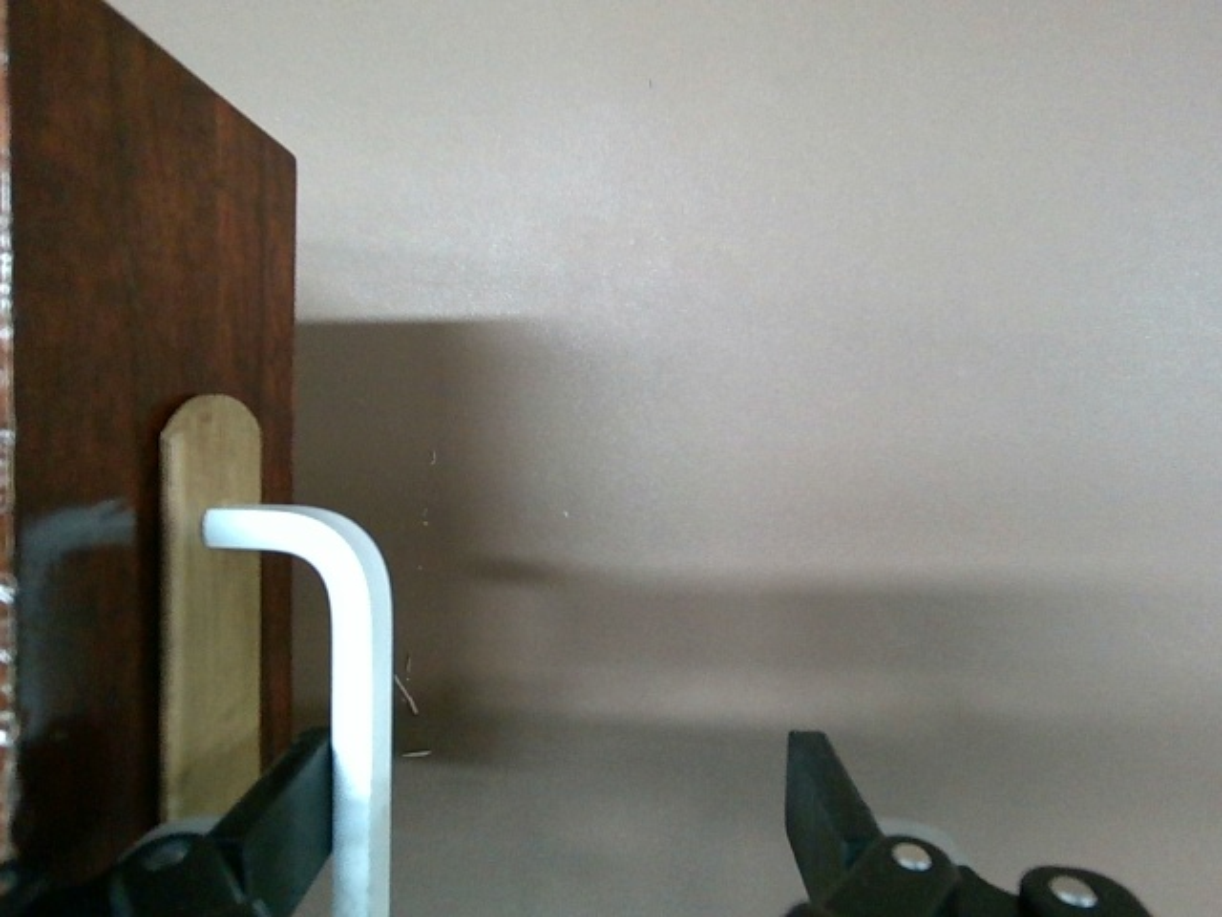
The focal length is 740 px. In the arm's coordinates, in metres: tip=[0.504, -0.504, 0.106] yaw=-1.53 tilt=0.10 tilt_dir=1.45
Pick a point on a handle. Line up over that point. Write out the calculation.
Handle: pixel (308, 533)
Spot straight below the gripper: (620, 610)
Offset right in the image ~ -0.045 m
Offset up in the image ~ 0.052 m
Image right, in the arm's axes = (cos(yaw), sin(yaw)) = (cos(-1.53), sin(-1.53)) = (0.041, -0.999)
Image up, in the arm's axes = (-sin(yaw), cos(yaw)) = (0.999, 0.041)
Move = offset right * image right + offset up * image up = -0.045 * (0.041, -0.999) + 0.052 * (0.999, 0.041) = (0.050, 0.047) m
Goal = tip + move = (0.504, -0.504) + (0.050, 0.047) = (0.554, -0.457) m
Length of the move = sqrt(0.050**2 + 0.047**2) = 0.069 m
Lined up before the move (within 0.02 m)? 0.069 >= 0.02, so no
